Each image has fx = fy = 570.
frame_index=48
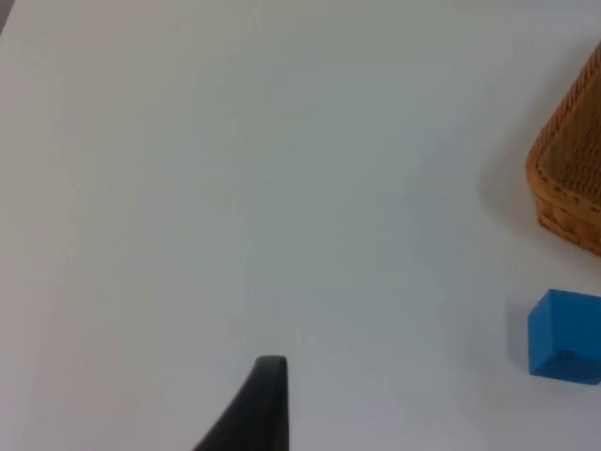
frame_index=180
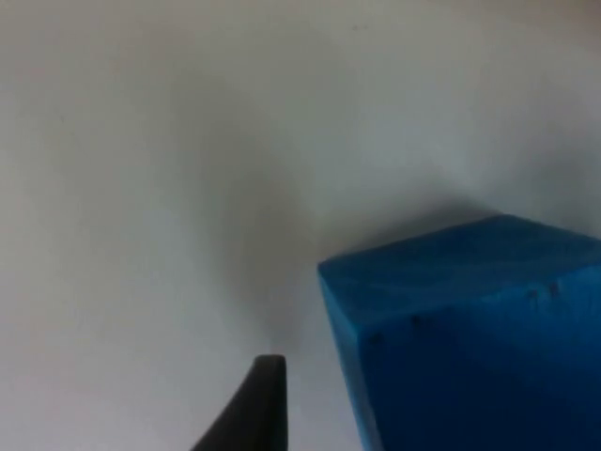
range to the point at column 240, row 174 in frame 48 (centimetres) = 53
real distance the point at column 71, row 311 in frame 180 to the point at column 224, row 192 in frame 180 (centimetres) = 4
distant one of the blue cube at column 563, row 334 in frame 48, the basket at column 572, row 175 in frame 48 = basket
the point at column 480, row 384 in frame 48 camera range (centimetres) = 43
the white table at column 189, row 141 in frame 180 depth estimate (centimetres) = 13
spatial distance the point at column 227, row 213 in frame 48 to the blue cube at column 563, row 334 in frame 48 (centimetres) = 28
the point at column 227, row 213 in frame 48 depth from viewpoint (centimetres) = 50
